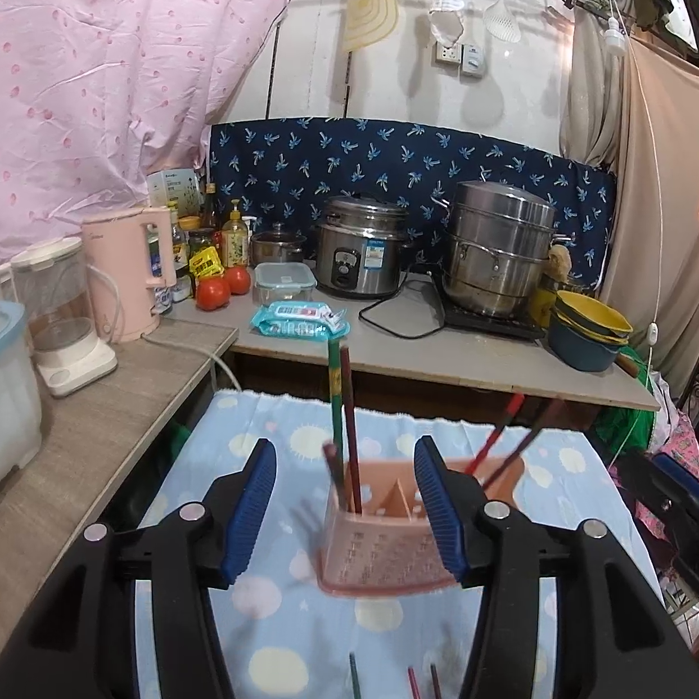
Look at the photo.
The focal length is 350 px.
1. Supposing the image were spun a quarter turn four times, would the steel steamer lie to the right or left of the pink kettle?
right
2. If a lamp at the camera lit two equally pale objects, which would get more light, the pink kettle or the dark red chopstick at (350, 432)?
the dark red chopstick
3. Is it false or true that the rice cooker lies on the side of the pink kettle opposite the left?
true
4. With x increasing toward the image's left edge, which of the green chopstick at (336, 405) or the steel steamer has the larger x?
the green chopstick
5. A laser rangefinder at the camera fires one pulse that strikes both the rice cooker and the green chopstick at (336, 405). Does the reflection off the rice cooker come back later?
yes
